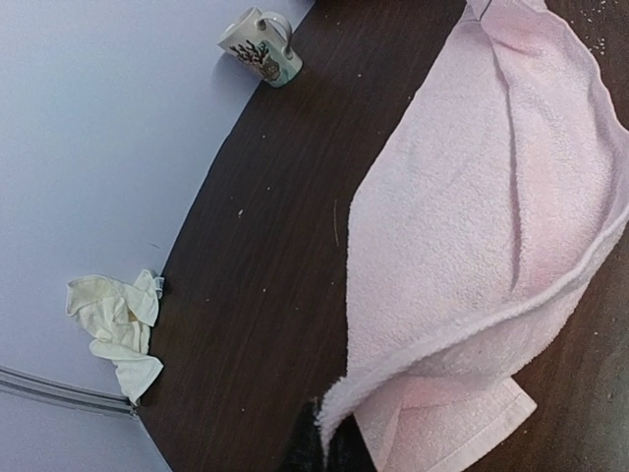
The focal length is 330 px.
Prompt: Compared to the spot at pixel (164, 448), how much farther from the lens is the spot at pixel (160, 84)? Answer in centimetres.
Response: 12.6 cm

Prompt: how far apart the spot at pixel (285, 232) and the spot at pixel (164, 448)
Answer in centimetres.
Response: 33.9 cm

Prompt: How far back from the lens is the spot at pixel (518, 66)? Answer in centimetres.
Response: 25.2 cm

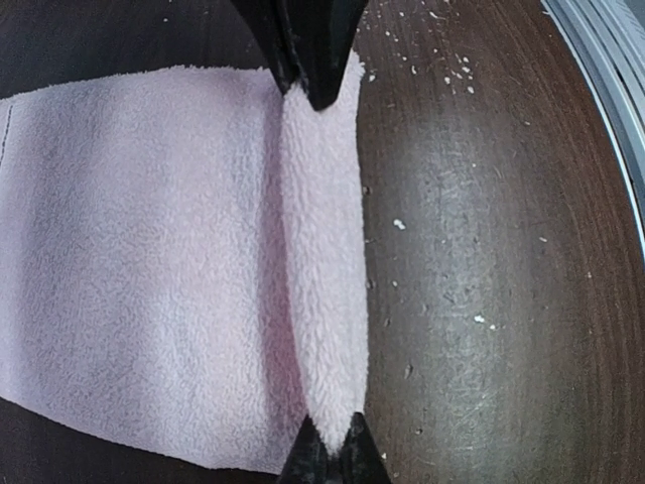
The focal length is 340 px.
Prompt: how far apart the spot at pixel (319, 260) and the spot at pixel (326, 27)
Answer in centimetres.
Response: 6.7 cm

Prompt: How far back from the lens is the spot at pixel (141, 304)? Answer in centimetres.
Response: 11.1 cm

